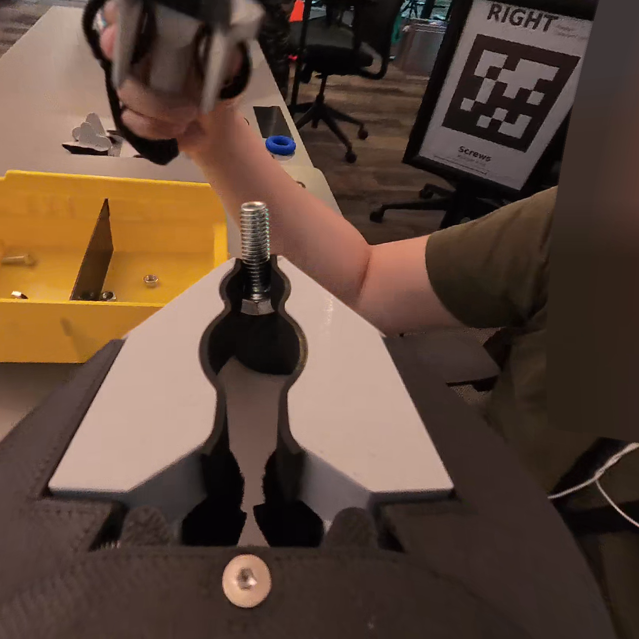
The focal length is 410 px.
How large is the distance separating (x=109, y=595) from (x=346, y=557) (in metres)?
0.03

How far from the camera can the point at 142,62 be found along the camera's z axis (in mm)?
229

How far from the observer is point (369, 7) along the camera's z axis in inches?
82.46

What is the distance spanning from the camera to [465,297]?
0.40 meters

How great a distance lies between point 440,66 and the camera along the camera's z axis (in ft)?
2.37

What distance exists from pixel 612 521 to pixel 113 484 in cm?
38.6

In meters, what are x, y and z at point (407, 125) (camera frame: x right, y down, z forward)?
(0.591, -1.393, 2.957)

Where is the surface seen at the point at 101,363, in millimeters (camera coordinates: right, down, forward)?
(-48, 9, 83)

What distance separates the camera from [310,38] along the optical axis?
79.50 inches

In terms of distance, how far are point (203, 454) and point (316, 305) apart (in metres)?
0.05

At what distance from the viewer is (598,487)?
0.34 meters

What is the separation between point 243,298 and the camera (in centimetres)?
13.2

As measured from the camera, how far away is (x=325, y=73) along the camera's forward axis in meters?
2.11

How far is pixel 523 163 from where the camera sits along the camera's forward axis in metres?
0.77

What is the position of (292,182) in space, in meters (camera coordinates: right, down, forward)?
(-0.029, -0.132, 0.382)
